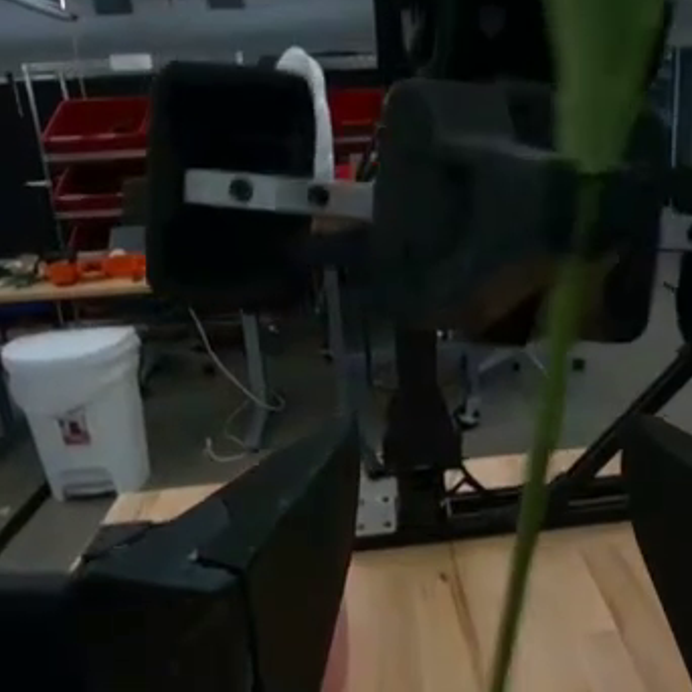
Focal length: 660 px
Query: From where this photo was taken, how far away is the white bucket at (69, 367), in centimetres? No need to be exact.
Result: 226
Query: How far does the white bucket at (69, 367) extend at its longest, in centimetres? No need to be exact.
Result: 63
